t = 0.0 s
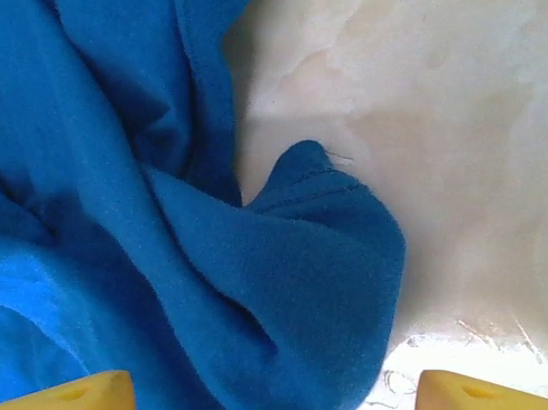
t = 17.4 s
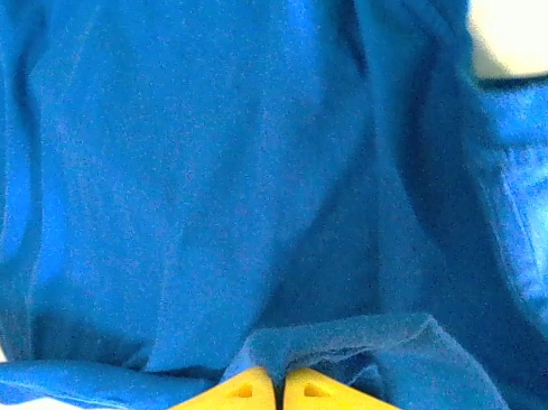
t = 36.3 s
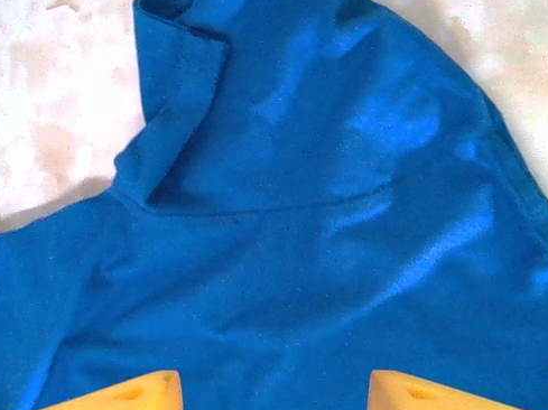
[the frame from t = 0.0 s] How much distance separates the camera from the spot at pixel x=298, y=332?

Around 10.5 centimeters

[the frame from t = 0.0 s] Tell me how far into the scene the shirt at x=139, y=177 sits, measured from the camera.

Around 13.4 centimeters

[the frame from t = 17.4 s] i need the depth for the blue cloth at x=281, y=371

Around 8.5 centimeters

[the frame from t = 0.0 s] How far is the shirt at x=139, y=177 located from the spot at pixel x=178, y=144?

Around 1.9 centimeters

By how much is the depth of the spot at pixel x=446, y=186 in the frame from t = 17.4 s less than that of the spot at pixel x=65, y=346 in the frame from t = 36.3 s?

12.2 centimeters

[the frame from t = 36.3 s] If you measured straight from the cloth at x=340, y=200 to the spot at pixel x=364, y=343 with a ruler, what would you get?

Around 7.2 centimeters

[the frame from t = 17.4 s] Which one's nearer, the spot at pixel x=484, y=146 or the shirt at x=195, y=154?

The spot at pixel x=484, y=146

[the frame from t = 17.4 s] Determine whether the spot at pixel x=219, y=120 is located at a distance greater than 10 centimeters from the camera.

Yes

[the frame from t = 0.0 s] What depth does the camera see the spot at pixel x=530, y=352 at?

Around 10.9 centimeters

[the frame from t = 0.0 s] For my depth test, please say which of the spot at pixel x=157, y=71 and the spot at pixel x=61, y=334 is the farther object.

The spot at pixel x=61, y=334

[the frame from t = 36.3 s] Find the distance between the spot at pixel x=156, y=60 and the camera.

Around 24.9 centimeters

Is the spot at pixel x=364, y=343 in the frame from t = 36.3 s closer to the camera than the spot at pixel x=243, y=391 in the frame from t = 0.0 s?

No

